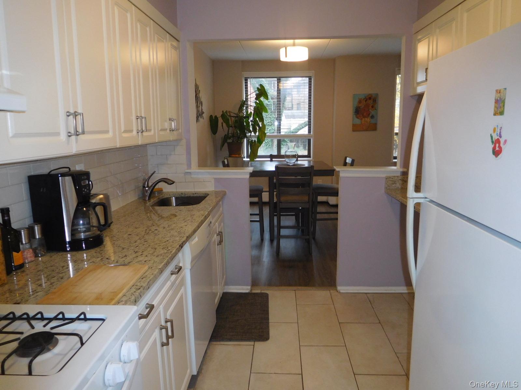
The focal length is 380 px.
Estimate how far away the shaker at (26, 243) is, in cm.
154.4
